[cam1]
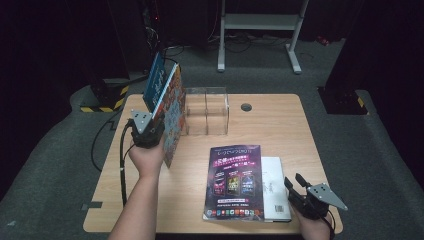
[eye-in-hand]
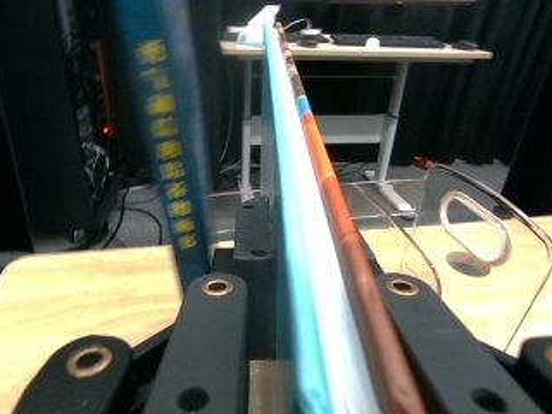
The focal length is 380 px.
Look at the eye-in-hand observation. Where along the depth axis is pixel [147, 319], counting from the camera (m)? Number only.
0.36

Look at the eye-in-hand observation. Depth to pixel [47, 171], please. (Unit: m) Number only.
1.30

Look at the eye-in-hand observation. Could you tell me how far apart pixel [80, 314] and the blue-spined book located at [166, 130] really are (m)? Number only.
0.36

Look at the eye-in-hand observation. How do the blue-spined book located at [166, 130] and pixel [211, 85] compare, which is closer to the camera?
blue-spined book located at [166, 130]

